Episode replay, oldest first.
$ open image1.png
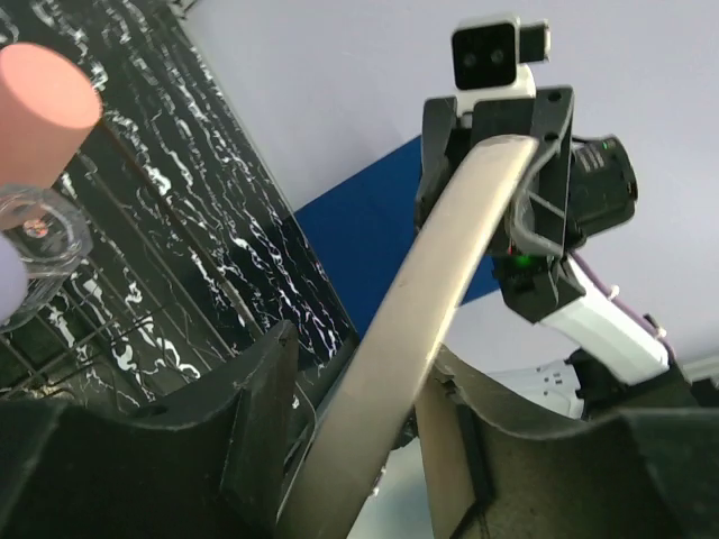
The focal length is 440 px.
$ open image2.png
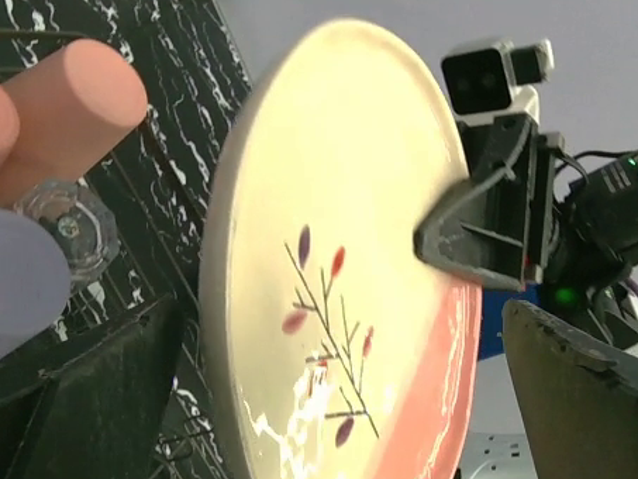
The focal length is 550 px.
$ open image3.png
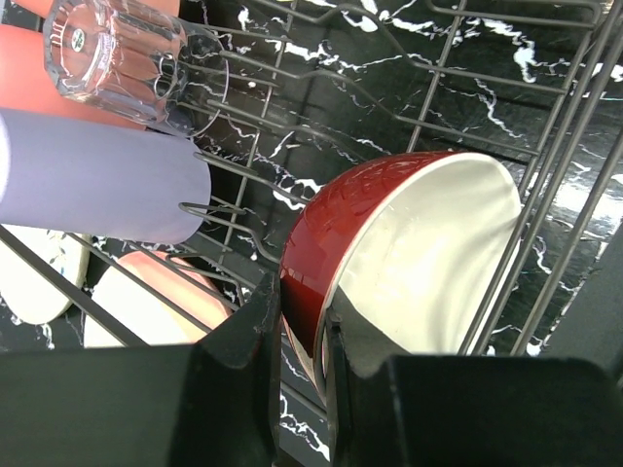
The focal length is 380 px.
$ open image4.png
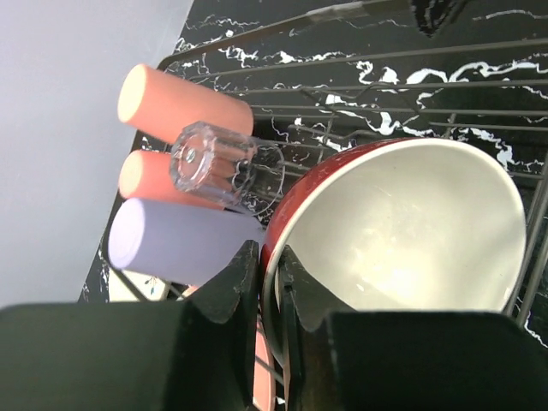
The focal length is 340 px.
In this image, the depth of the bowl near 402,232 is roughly 180 millimetres.
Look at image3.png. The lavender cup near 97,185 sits 207 millimetres from the camera.
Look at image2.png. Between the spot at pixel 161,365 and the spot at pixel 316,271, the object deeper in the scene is the spot at pixel 316,271.
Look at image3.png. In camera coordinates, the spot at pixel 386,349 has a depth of 80 millimetres.
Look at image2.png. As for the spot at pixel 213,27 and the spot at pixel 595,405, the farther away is the spot at pixel 213,27.
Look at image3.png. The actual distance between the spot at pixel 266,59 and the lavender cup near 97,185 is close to 159 millimetres.
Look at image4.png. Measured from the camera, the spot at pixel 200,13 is 610 millimetres away.
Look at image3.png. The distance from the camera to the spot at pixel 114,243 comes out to 388 millimetres.
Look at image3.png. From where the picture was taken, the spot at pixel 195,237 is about 330 millimetres away.
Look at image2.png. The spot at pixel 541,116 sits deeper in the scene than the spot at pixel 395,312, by 539 millimetres.
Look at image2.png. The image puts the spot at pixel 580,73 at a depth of 744 millimetres.
